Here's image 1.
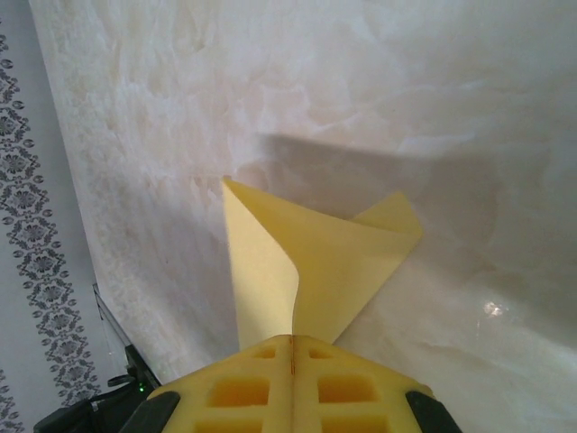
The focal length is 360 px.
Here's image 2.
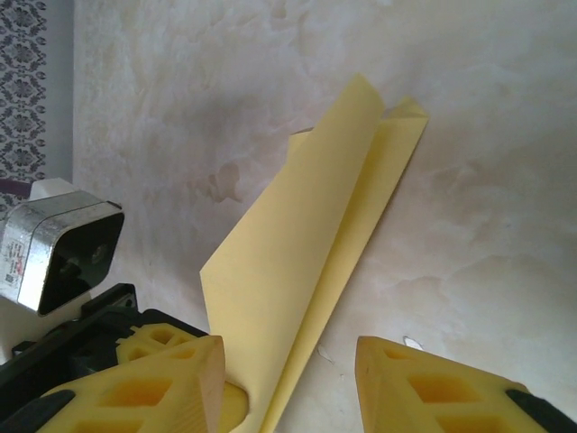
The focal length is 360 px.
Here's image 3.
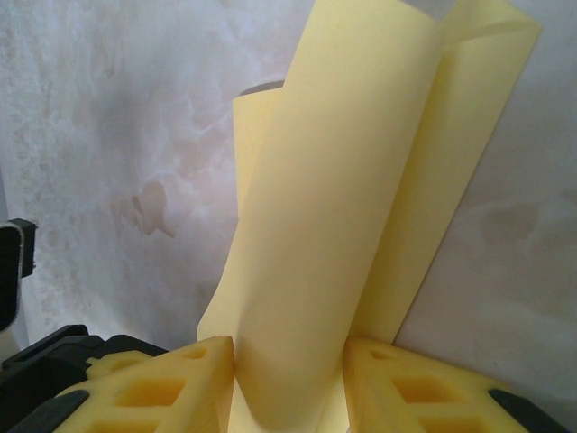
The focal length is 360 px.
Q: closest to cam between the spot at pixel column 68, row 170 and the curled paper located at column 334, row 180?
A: the curled paper located at column 334, row 180
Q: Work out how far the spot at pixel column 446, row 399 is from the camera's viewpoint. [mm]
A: 68 millimetres
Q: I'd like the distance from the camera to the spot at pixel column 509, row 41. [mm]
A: 61 millimetres
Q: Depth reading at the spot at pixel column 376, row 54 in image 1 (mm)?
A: 105 millimetres
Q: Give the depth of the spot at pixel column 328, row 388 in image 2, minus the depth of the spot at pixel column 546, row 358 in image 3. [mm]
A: 111 millimetres
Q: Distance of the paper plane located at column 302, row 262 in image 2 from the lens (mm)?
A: 133 millimetres
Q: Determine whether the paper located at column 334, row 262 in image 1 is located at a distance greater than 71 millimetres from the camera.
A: yep
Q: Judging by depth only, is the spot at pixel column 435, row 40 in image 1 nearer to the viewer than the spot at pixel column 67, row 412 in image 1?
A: yep
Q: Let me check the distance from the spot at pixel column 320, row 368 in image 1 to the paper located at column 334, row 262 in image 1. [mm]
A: 52 millimetres
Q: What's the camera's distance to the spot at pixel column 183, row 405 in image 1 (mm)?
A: 60 millimetres
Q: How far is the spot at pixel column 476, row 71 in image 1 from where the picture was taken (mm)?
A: 85 millimetres
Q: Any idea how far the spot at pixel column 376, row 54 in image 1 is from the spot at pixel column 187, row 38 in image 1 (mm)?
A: 123 millimetres
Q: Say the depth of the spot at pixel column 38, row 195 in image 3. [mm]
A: 363 millimetres
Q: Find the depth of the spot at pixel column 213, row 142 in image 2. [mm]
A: 255 millimetres
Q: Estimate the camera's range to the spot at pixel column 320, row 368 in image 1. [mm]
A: 72 millimetres
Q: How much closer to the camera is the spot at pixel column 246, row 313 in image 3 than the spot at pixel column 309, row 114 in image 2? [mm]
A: 87 millimetres
